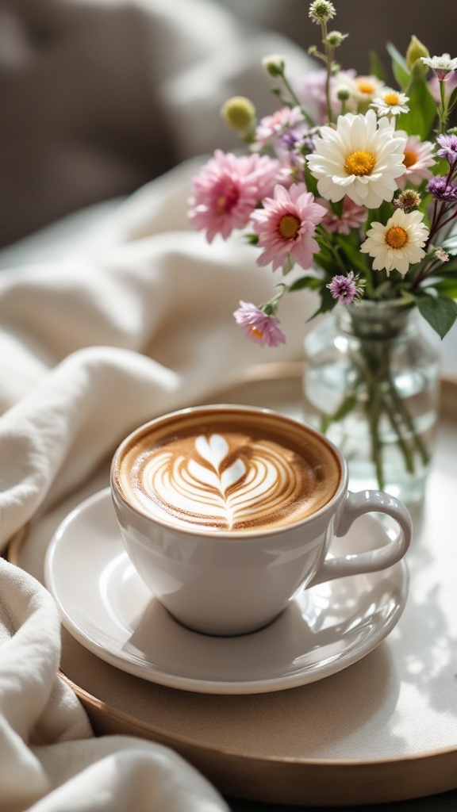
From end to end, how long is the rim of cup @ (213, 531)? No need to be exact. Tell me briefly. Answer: Roughly 94 millimetres at its longest.
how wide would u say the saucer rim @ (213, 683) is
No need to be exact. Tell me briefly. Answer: Maybe 126 millimetres.
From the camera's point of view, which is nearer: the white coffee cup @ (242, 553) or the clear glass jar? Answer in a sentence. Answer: The white coffee cup is nearer.
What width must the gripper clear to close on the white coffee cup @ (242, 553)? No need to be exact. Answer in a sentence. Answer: I'd put it at 119 millimetres.
